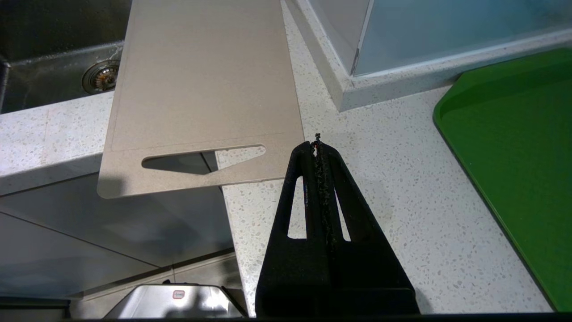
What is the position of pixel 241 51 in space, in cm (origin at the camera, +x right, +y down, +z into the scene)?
(-6.4, -16.0, 41.3)

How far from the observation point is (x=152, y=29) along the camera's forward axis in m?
0.435

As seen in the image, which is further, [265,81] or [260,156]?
[265,81]

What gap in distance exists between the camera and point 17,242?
0.517m

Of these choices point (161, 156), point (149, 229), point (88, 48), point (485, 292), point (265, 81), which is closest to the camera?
point (485, 292)

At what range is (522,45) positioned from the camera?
0.381m

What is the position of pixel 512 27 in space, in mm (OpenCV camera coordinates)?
(279, -168, 350)

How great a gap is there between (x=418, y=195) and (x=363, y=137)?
9.5cm

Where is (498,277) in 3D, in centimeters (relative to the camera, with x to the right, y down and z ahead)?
(21.3, 11.4, 28.6)

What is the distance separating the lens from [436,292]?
0.916 feet

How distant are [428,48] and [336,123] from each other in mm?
140

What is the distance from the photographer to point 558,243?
29.9 cm

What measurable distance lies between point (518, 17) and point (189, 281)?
1.154 metres

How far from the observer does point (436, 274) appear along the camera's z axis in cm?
28.7

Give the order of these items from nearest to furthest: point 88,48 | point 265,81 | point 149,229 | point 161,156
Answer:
point 161,156 → point 265,81 → point 149,229 → point 88,48

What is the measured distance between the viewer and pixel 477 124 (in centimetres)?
36.7

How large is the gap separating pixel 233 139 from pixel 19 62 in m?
0.744

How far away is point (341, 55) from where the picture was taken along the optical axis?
351mm

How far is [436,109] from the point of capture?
14.49 inches

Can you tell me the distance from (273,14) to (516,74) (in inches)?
13.59

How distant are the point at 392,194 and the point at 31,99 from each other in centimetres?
82.5

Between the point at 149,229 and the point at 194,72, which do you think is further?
the point at 149,229
